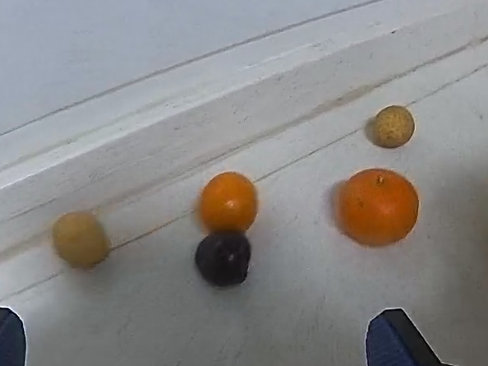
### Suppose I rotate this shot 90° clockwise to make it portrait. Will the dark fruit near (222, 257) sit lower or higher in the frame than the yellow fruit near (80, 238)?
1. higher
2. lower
2.

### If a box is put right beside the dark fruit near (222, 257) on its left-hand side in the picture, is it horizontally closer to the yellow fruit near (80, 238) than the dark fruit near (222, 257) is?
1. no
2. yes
2.

